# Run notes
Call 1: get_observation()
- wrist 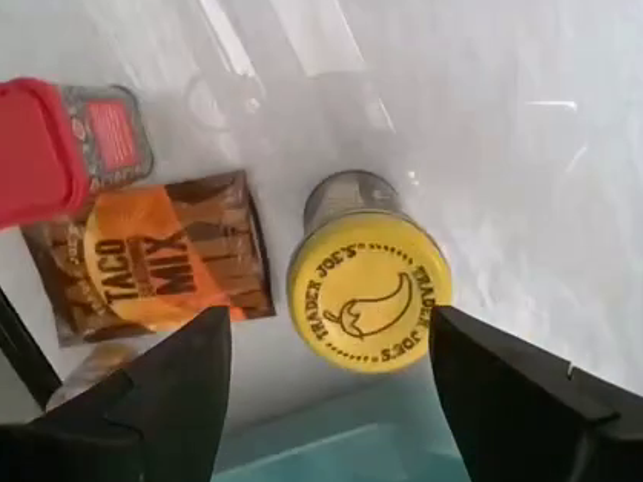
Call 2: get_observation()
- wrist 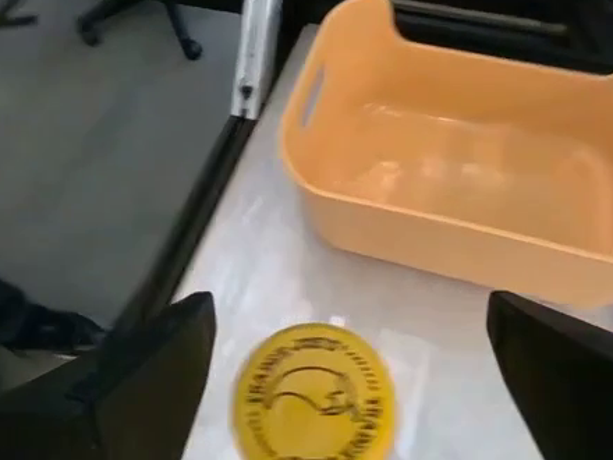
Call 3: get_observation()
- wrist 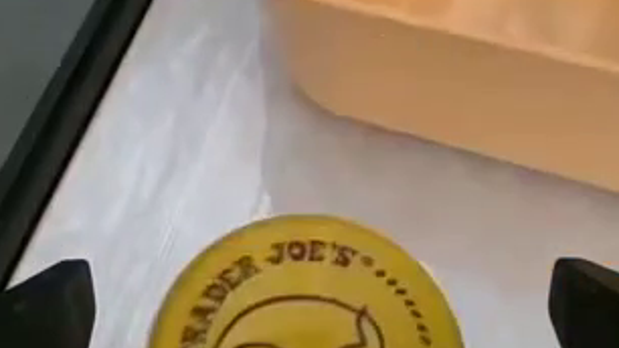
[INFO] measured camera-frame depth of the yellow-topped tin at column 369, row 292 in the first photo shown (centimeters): 15.2
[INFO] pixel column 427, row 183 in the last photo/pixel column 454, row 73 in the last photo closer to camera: pixel column 454, row 73 in the last photo
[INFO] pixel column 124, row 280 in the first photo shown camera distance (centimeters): 25.4
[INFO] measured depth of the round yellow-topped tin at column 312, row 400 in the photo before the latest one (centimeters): 13.1
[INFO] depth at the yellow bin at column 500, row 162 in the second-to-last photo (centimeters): 29.6
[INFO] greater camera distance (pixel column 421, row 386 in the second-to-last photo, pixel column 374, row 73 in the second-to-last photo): pixel column 374, row 73 in the second-to-last photo
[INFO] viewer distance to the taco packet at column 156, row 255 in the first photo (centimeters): 24.9
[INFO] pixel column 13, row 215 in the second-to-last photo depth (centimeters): 125.2
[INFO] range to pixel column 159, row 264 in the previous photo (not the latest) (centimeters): 27.9
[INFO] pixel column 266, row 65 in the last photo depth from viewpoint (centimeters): 24.8
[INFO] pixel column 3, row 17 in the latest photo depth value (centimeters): 121.6
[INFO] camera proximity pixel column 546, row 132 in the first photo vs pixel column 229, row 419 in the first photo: pixel column 546, row 132 in the first photo
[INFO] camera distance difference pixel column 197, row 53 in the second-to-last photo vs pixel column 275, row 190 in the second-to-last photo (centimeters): 123.5
